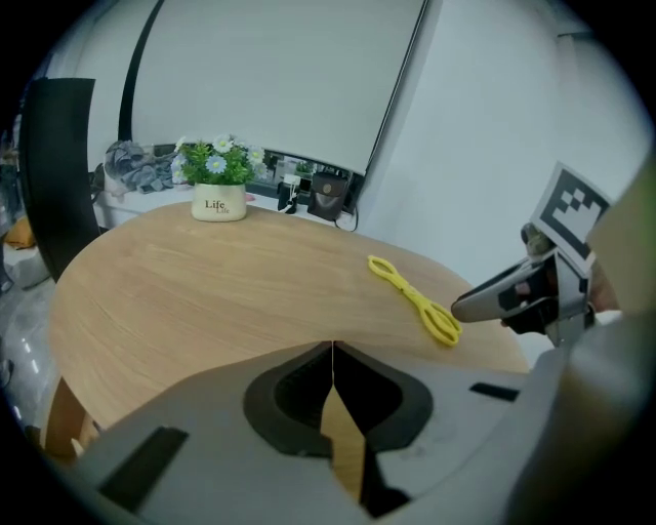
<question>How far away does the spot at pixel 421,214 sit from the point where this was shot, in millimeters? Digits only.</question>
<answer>535</answer>
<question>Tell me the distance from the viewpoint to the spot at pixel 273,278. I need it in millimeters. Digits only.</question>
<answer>203</answer>
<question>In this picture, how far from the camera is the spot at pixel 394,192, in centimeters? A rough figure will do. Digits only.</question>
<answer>50</answer>
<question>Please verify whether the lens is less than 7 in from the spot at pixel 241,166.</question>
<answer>nope</answer>
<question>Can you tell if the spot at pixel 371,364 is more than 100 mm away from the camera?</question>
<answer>nope</answer>
